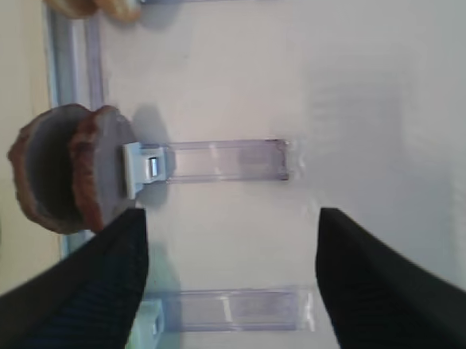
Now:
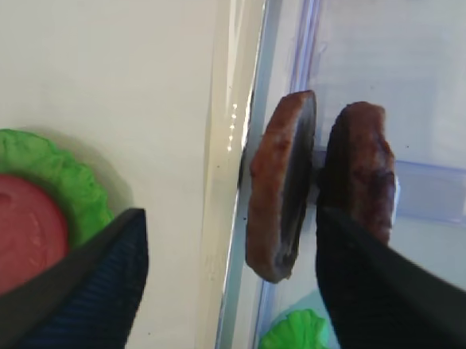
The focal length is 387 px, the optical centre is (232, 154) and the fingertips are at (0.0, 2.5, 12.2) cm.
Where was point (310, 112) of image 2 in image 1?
[69, 117]
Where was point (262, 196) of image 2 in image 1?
[15, 172]
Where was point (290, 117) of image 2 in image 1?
[35, 121]
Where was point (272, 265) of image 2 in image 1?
[37, 216]
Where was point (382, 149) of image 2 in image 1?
[87, 130]
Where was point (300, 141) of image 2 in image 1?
[58, 135]
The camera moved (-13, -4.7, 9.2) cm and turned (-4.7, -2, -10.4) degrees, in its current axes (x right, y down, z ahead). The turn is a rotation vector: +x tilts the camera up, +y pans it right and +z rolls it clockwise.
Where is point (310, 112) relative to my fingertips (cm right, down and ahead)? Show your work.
Same point in image 1: (69, 117)
Lens distortion: small
With the camera's turn undone = (69, 117) rotated by (4.7, 2, 10.4) degrees = (95, 58)
Shift in x = 95 - 310 = -215 px
Pixels from centre = 95 - 232 = -137 px
Depth = (focal length × move right - pixels from centre × move ahead) / shift = (387 × (-13) - (-137) × 9.2) / (-215) = (-5031 - (-1260.4)) / (-215) = -3770.6 / (-215) = 17.5 cm
Right of the camera = (x - centre x) × depth / focal length = (310 - 232) × 17.5 / 387 = 3.5 cm
Down from the camera = (y - centre y) × depth / focal length = (112 - 154) × 17.5 / 387 = -1.9 cm
Offset = (right, down, depth) - fingertips = (3.5, -1.9, 17.5) - (0.0, 2.5, 12.2) = (3.5, -4.4, 5.3) cm
Between the fingers? no
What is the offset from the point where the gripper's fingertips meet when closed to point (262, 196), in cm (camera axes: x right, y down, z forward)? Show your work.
Same point in image 1: (15, 172)
Lens distortion: small
With the camera's turn undone = (15, 172) rotated by (4.7, 2, 10.4) degrees = (35, 103)
Shift in x = 35 - 262 = -227 px
Pixels from centre = 35 - 232 = -197 px
Depth = (focal length × move right - pixels from centre × move ahead) / shift = (387 × (-13) - (-197) × 9.2) / (-227) = (-5031 - (-1812.4)) / (-227) = -3218.6 / (-227) = 14.2 cm
Right of the camera = (x - centre x) × depth / focal length = (262 - 232) × 14.2 / 387 = 1.1 cm
Down from the camera = (y - centre y) × depth / focal length = (196 - 154) × 14.2 / 387 = 1.5 cm
Offset = (right, down, depth) - fingertips = (1.1, 1.5, 14.2) - (0.0, 2.5, 12.2) = (1.1, -1.0, 2.0) cm
Between the fingers? no
